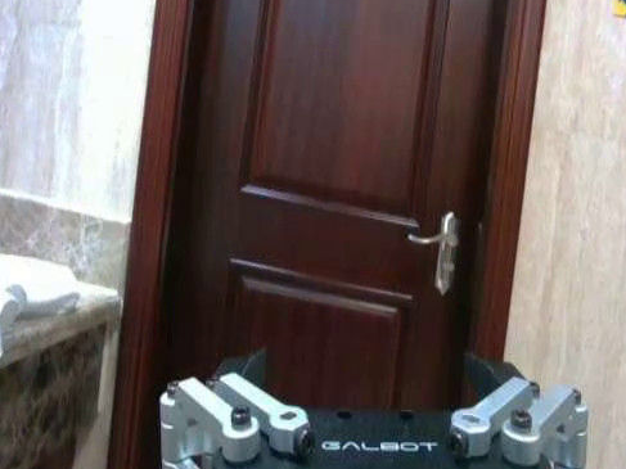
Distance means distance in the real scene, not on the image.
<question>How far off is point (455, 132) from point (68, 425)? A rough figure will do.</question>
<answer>~92 cm</answer>
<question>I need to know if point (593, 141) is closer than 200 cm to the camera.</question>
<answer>yes</answer>
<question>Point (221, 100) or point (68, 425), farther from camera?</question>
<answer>point (221, 100)</answer>
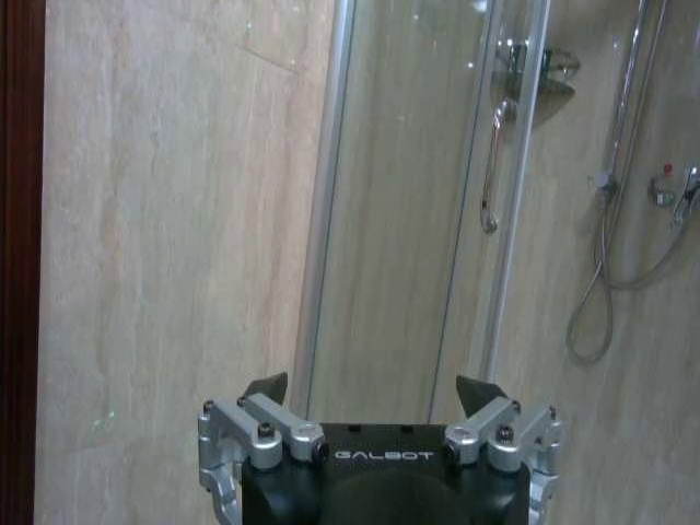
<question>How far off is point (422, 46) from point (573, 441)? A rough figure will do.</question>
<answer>~109 cm</answer>
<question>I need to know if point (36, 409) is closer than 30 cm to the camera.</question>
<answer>no</answer>
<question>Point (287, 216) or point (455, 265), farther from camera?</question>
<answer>point (287, 216)</answer>
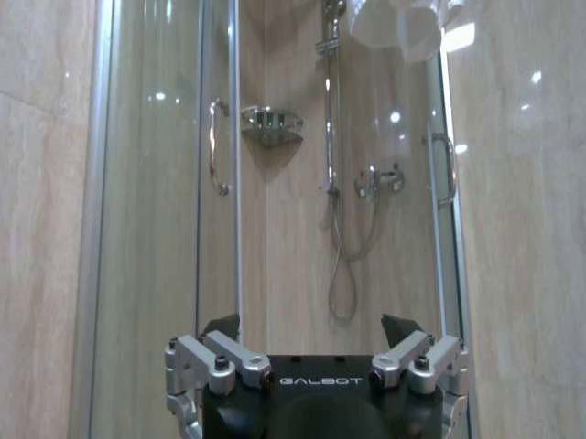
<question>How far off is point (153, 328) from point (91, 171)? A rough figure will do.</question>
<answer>~39 cm</answer>
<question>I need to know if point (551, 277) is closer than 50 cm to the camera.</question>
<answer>no</answer>
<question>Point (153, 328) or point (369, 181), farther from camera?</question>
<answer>point (369, 181)</answer>
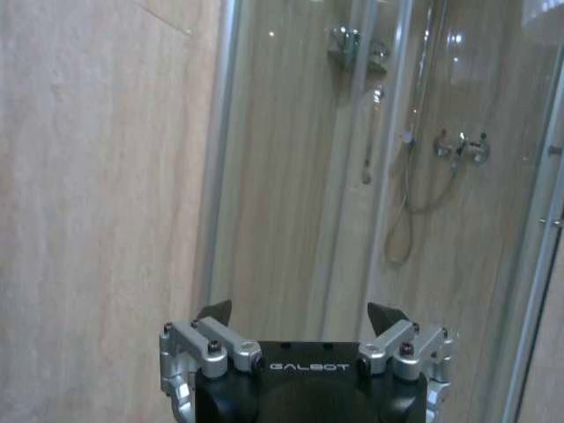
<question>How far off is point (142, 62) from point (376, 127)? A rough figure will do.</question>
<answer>~50 cm</answer>
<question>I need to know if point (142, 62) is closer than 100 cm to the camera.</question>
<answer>yes</answer>
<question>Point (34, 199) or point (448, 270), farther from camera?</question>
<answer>point (448, 270)</answer>
